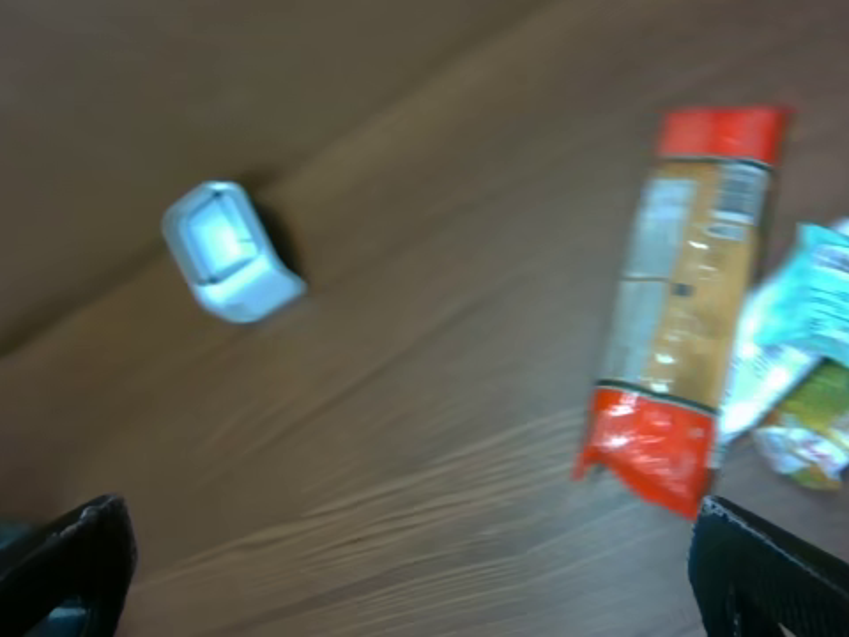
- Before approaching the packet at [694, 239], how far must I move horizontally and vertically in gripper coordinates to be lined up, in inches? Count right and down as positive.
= [7.8, 1.8]
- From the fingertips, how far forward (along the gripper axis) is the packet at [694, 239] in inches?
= 12.5
